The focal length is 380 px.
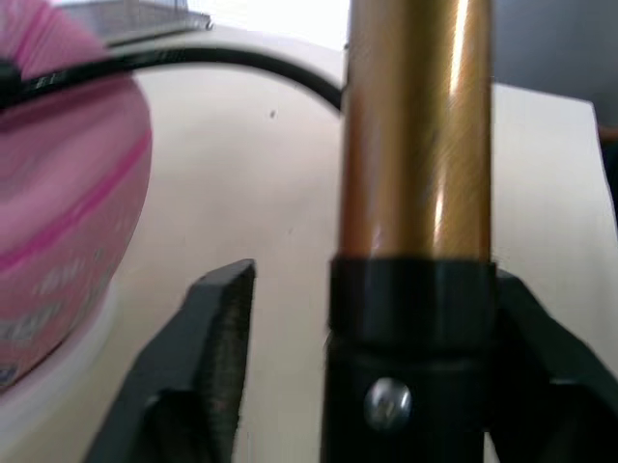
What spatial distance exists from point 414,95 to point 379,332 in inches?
1.62

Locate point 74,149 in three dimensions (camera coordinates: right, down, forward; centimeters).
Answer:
(-7.4, -2.6, 12.0)

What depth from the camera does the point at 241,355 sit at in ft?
0.274

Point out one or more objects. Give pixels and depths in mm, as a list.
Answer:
- bottom black cap (410,319): 62 mm

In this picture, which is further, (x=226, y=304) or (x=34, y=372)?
(x=34, y=372)

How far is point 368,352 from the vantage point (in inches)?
2.47

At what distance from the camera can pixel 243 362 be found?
0.281 ft

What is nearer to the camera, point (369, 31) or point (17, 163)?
point (369, 31)

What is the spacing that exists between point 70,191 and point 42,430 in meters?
0.083

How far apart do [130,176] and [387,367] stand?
104 mm

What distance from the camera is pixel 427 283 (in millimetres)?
62

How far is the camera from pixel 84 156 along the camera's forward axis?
118 millimetres

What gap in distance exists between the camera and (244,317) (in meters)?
0.090

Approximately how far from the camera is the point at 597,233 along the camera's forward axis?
24.4cm

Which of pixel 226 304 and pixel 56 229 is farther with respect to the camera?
pixel 56 229

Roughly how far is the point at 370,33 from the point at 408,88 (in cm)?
1.5

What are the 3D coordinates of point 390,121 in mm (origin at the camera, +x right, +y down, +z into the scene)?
(15, -20, 68)

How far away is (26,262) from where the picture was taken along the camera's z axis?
0.087 metres
